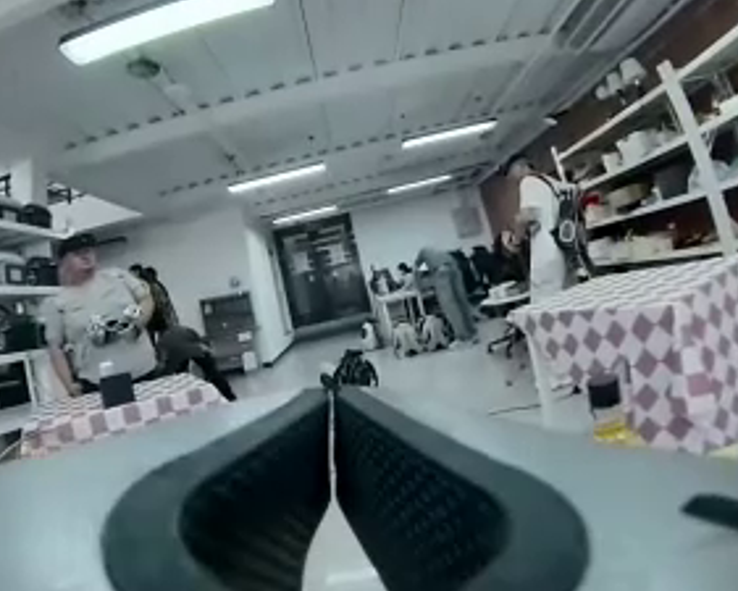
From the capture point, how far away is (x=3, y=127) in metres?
2.312

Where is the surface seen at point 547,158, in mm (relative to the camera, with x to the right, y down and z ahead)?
(2457, -1738, 4939)

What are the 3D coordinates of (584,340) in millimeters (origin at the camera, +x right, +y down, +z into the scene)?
(772, 185, 1393)

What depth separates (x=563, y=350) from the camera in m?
1.510

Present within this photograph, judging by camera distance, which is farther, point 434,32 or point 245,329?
point 245,329

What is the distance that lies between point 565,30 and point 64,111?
453.1 centimetres

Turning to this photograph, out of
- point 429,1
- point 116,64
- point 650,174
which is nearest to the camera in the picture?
point 116,64

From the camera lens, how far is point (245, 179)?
14.448 ft

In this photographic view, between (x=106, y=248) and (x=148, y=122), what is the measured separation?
300.3 centimetres

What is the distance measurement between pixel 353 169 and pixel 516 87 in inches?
87.90

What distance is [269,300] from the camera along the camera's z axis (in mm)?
5520

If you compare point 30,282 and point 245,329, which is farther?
point 245,329

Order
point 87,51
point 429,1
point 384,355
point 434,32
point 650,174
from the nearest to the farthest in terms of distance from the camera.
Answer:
point 87,51 → point 429,1 → point 434,32 → point 650,174 → point 384,355

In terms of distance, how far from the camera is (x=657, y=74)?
2905 millimetres

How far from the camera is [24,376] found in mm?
3096

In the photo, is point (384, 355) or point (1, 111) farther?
point (384, 355)

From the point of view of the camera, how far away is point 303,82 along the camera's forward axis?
3115mm

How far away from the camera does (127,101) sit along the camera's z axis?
102.24 inches

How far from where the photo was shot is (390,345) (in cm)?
563.7

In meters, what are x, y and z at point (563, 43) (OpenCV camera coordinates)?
(1.926, -2.265, 3.074)

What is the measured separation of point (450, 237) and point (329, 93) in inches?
117.00

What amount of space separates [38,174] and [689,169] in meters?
5.605

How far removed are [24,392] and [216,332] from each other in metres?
2.648
